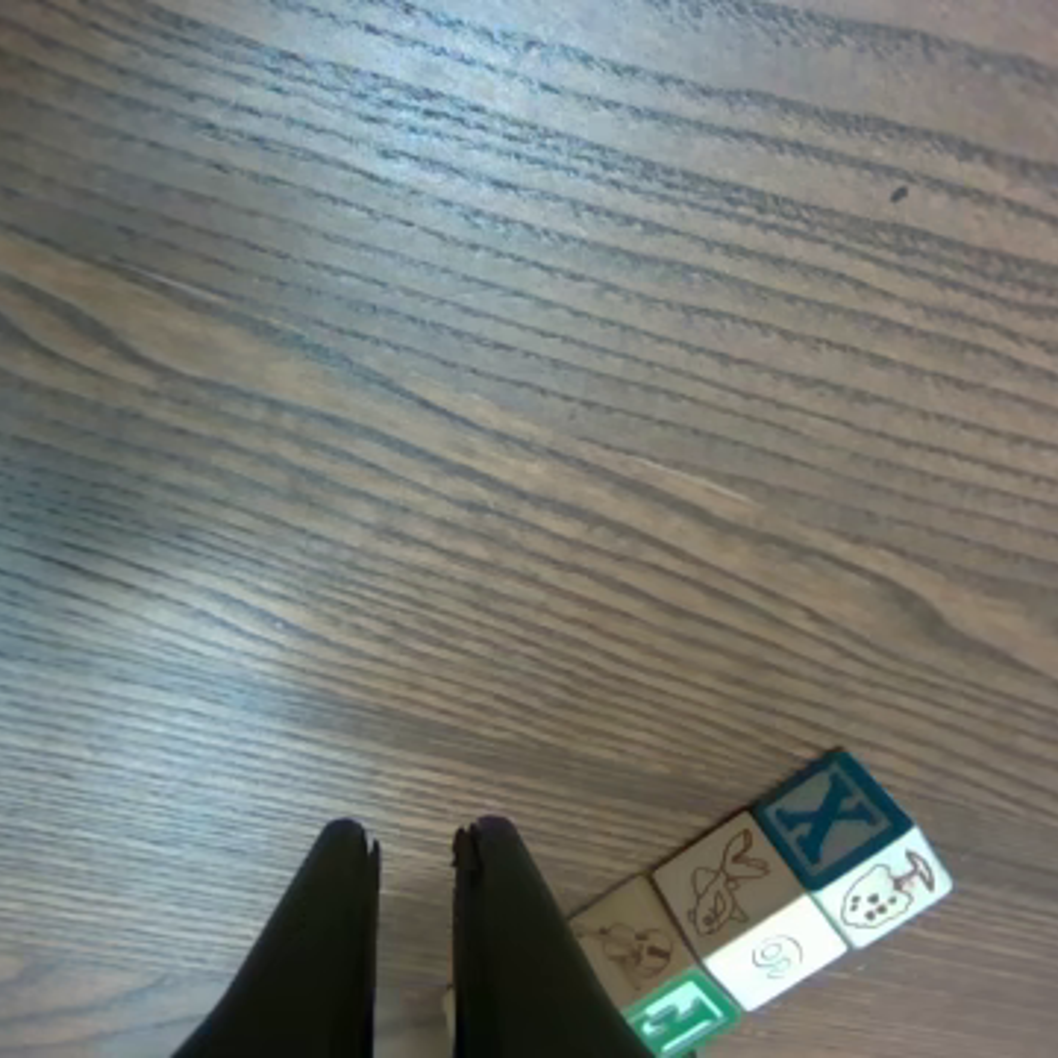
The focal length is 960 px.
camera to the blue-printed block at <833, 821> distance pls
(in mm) About 235 millimeters
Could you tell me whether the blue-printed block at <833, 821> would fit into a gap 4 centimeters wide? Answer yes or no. Yes
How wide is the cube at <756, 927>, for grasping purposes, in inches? About 1.2 inches
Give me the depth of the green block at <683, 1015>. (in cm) About 23.8 centimeters
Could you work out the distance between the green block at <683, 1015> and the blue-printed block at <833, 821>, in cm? About 6.1 centimeters
